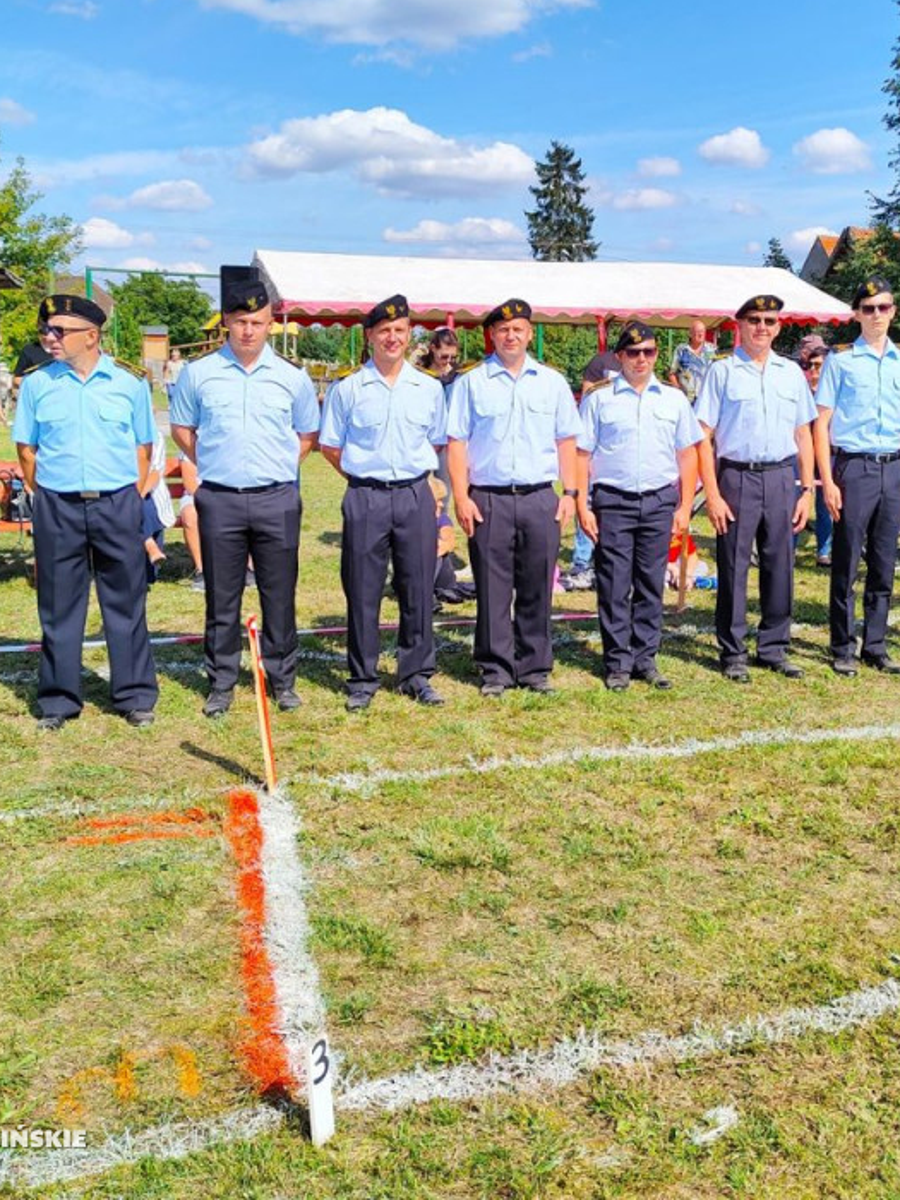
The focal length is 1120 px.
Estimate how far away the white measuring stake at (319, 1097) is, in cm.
265.0
